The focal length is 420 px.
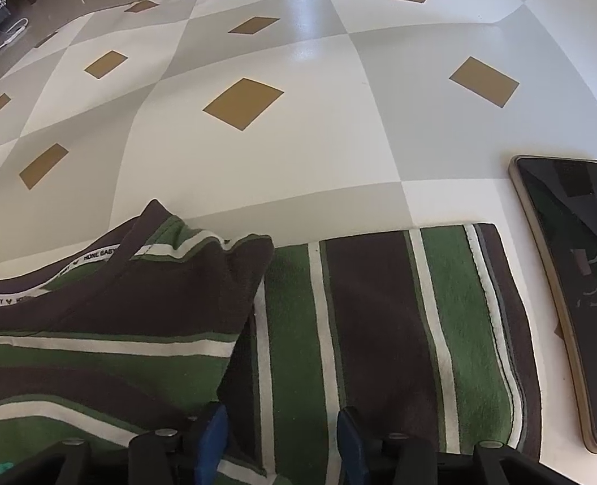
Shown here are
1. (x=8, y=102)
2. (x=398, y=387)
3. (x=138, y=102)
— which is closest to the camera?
(x=398, y=387)

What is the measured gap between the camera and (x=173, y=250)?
178 millimetres

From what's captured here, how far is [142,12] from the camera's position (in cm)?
52.1

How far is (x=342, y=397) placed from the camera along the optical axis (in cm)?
16.0

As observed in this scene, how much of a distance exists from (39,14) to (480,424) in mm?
2148

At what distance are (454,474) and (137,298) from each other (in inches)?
5.21

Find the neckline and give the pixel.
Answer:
(51, 285)

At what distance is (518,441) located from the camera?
0.463 feet

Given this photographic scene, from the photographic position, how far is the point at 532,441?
142 millimetres

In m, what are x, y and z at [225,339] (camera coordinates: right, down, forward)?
(-0.028, 0.036, 0.153)

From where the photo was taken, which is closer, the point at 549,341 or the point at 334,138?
the point at 549,341

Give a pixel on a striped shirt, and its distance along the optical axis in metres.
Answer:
(97, 353), 0.149 metres

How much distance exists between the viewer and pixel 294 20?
0.398m

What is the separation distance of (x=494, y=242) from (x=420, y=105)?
10.9cm

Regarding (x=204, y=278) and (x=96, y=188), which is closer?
(x=204, y=278)

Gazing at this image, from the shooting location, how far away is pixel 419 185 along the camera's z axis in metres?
0.222

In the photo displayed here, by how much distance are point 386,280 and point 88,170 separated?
223 millimetres

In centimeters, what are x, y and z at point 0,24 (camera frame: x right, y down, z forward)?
(-137.2, -112.9, 143.9)

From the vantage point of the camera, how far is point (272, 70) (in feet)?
0.990
